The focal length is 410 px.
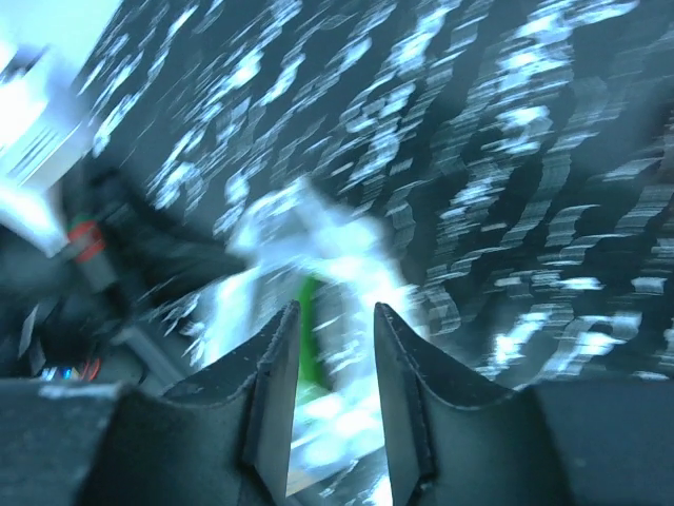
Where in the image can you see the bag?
[315,264]

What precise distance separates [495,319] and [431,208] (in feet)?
0.371

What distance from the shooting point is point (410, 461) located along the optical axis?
6.9 centimetres

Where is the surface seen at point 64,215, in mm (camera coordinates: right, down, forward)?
(-135, -20, 199)

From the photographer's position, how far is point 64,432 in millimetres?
31

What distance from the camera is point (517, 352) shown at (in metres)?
0.342

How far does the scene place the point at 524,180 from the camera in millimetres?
354

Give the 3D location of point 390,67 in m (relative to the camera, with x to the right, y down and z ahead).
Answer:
(0.048, -0.187, 0.406)

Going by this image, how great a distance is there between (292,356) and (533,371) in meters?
0.285

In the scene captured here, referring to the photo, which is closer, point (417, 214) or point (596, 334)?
point (596, 334)

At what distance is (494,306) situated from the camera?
0.351 metres

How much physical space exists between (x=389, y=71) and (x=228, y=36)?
20.6 cm

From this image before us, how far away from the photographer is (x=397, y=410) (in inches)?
3.32

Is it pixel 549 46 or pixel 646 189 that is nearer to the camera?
pixel 646 189

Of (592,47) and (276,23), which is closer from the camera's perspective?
(592,47)

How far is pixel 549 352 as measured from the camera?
1.095ft

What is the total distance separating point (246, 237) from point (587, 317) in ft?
0.897

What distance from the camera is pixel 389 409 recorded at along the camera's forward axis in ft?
0.331
